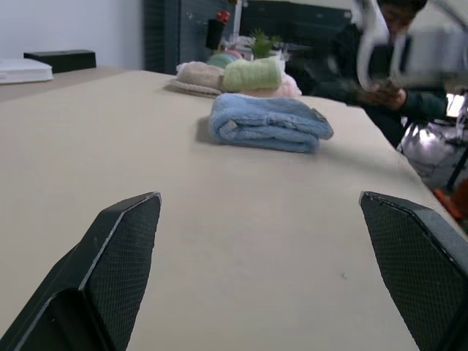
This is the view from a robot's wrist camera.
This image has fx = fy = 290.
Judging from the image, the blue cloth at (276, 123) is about sixteen centimetres long.
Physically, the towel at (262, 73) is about eleven centimetres in length.
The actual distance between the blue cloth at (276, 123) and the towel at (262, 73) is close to twenty-five centimetres.
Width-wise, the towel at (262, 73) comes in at six centimetres.
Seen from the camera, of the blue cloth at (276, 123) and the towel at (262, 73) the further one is the towel.
